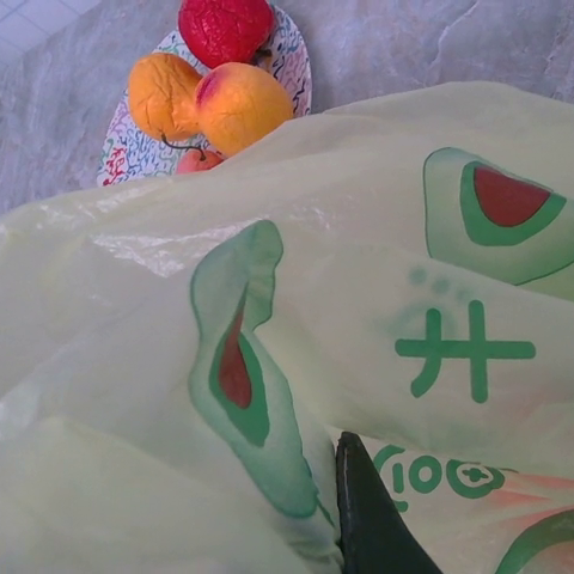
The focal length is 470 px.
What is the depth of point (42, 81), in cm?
60.5
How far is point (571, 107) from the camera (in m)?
0.227
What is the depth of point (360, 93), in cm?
31.0
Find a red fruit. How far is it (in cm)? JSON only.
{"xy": [221, 30], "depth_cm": 32.1}
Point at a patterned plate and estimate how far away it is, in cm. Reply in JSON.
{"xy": [132, 156], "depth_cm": 43.9}
